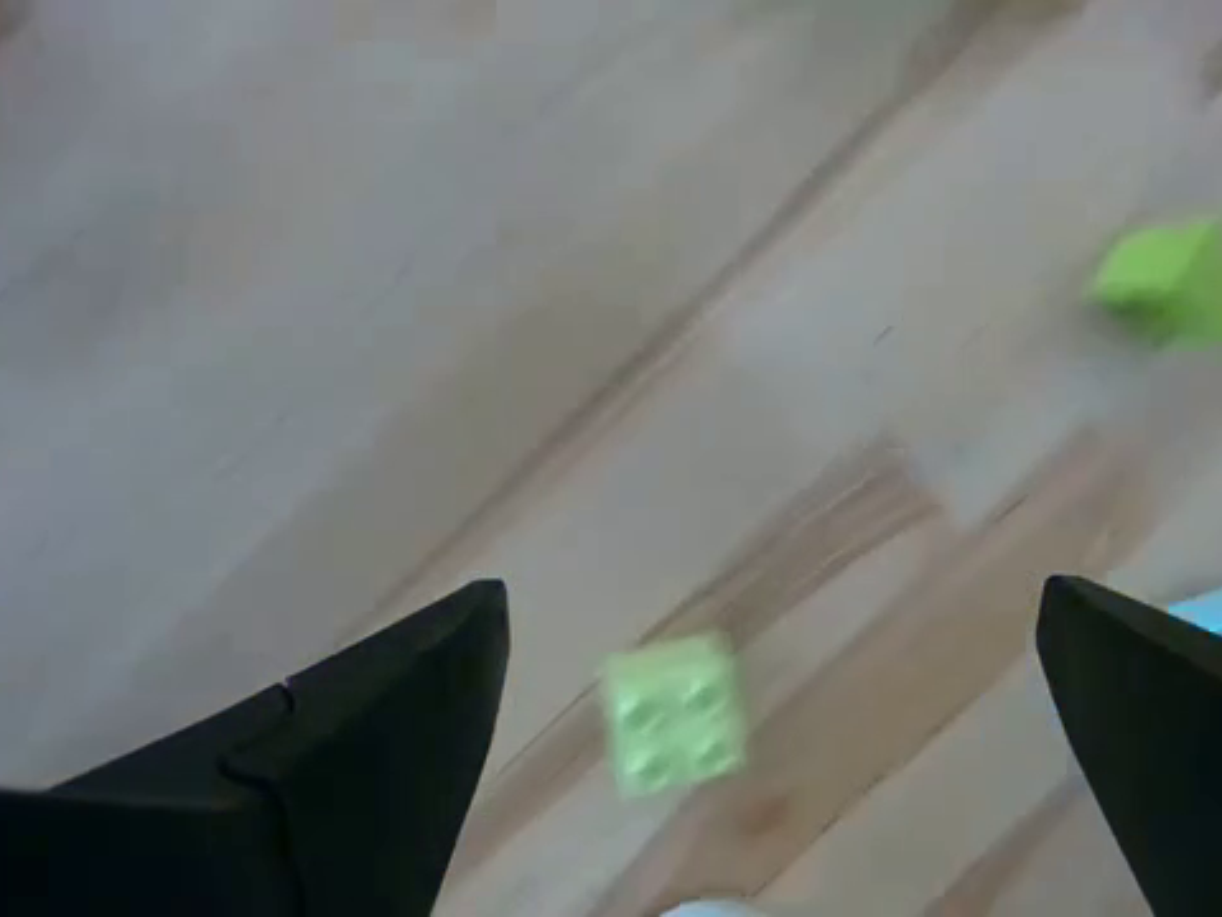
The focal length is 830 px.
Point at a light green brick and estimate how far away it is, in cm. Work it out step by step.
Position in the image: (668, 686)
Endpoints: (659, 645), (687, 783)
Size in the image = sqrt((687 - 659)**2 + (783 - 645)**2) = 141 px
Actual size ~ 3.6 cm
Distance = focal length * actual size / size in the image = 830 * 3.6 / 141 = 21.2 cm
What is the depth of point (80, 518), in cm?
19.5
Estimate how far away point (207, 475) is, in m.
0.20
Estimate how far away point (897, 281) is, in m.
0.22
